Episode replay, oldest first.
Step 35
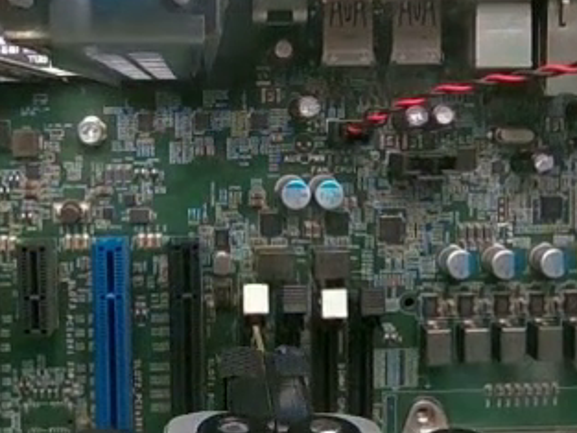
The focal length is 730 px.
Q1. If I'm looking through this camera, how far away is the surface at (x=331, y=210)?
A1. Looks like 20.9 cm.

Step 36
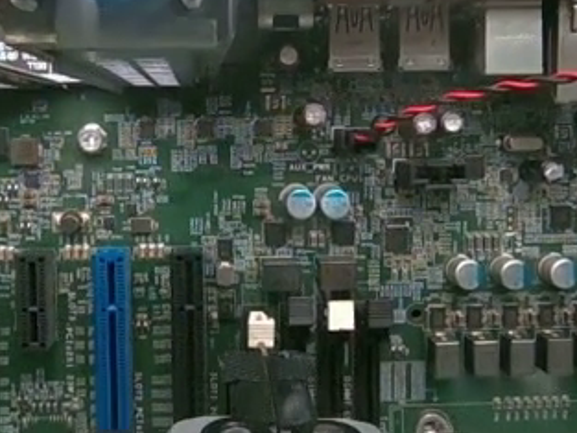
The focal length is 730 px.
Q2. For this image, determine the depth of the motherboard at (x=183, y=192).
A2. Roughly 19.9 cm.

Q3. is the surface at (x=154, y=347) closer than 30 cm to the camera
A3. yes

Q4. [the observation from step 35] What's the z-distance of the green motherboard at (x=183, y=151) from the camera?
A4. Depth: 20.2 cm.

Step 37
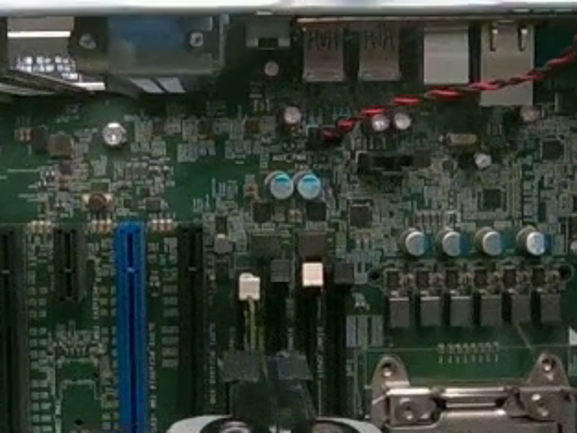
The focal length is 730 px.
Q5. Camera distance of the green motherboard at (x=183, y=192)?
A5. Depth: 24.8 cm.

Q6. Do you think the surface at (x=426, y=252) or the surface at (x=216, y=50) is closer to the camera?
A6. Should be the surface at (x=216, y=50).

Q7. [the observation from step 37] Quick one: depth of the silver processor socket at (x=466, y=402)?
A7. Looks like 26.6 cm.

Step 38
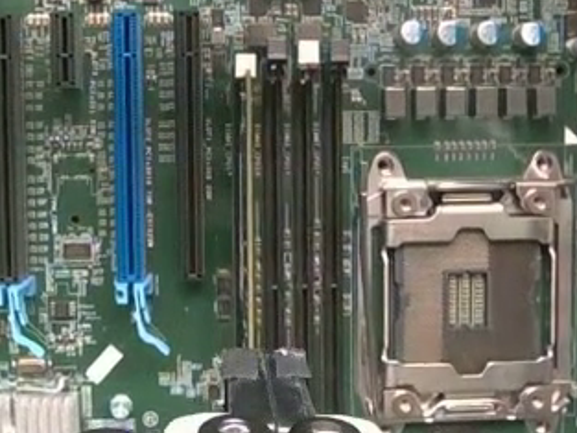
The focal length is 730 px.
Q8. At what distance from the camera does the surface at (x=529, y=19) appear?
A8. Maybe 25.8 cm.

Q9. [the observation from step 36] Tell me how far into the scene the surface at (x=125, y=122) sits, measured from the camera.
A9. That's 19.5 cm.

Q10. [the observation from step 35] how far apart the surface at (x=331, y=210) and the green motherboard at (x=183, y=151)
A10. Roughly 4.5 cm.

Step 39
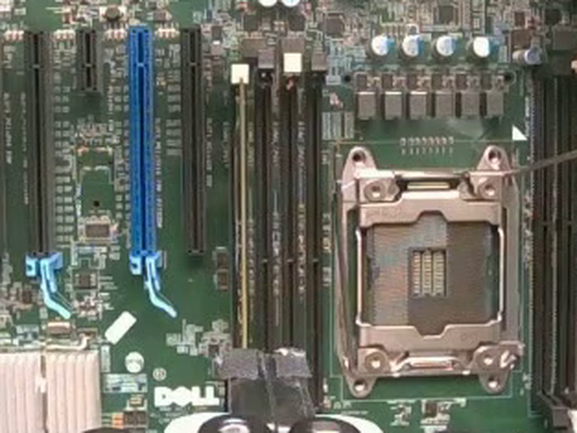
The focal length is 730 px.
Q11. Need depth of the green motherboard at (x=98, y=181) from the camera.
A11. Roughly 29.1 cm from the viewpoint.

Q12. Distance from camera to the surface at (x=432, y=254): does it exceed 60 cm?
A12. no

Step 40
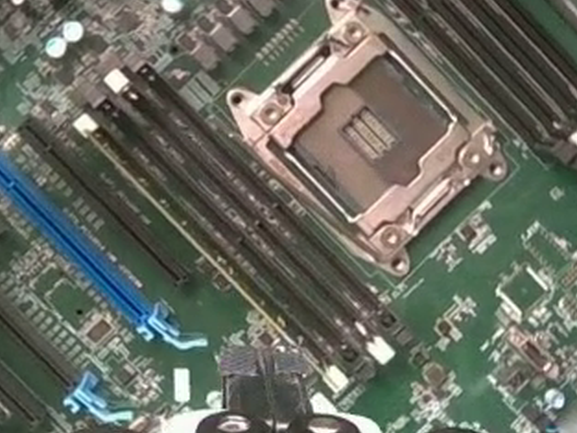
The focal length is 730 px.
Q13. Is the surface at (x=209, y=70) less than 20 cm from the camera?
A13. no

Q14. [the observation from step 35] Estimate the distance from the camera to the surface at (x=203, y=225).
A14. Close to 20.5 cm.

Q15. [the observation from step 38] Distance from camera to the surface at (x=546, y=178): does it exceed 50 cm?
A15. no

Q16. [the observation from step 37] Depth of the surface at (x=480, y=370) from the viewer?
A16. 26.9 cm, roughly.

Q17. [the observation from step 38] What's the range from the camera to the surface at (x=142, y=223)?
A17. Looks like 24.7 cm.

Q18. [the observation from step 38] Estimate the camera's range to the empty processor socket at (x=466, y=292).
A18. 26.5 cm from the camera.

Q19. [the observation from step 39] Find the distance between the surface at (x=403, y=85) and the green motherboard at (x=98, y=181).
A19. Around 13.1 cm.

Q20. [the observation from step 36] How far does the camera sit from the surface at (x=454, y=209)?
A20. 20.9 cm from the camera.

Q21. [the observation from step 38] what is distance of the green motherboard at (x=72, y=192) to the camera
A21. Estimated at 24.6 cm.

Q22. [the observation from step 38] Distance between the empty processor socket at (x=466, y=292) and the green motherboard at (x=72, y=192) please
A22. I'd say 14.2 cm.

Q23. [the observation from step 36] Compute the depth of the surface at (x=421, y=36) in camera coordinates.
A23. Depth: 18.6 cm.

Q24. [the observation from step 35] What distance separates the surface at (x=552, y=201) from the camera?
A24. I'd estimate 21.6 cm.

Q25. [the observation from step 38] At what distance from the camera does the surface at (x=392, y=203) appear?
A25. I'd say 25.5 cm.

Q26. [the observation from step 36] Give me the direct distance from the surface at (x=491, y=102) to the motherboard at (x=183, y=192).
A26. Somewhere around 8.9 cm.

